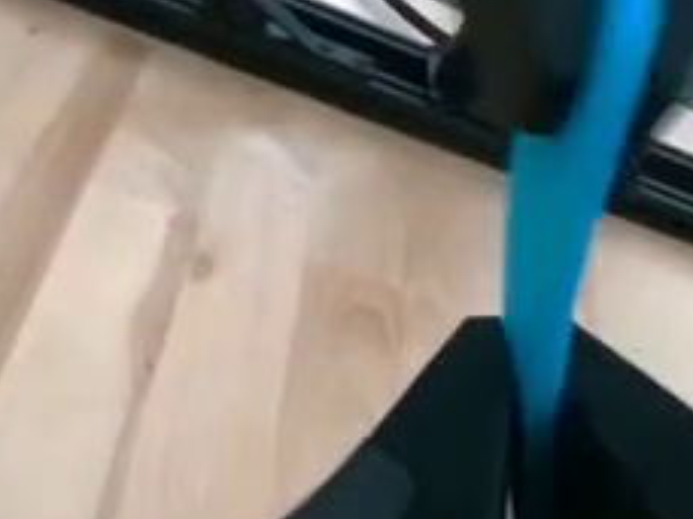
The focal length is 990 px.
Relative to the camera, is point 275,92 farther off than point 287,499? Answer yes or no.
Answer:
yes
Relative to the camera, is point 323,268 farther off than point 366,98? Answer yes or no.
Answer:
no
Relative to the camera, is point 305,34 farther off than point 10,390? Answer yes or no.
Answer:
yes
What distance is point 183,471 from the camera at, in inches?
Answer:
13
